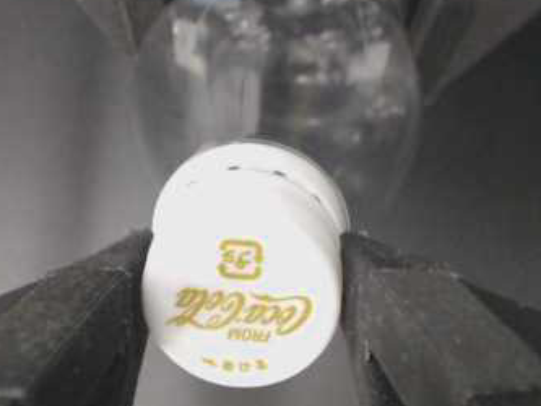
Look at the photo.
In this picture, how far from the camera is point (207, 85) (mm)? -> 194
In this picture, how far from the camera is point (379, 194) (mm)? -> 204
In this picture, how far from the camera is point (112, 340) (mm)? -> 132
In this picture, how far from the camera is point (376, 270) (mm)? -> 132
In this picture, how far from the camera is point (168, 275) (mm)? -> 144
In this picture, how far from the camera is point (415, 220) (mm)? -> 336
